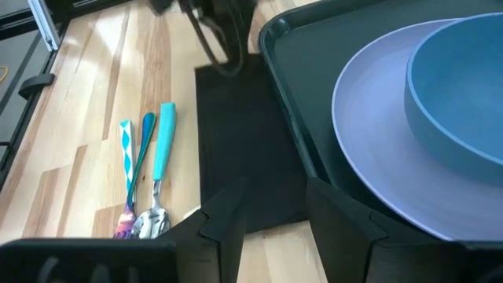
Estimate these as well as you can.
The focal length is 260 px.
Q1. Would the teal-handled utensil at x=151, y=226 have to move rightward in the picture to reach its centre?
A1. yes

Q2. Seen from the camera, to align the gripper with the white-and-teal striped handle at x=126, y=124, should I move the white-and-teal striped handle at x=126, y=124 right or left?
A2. right

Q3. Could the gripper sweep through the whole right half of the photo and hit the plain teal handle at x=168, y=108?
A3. no

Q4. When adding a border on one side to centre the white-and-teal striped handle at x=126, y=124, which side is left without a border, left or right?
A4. right

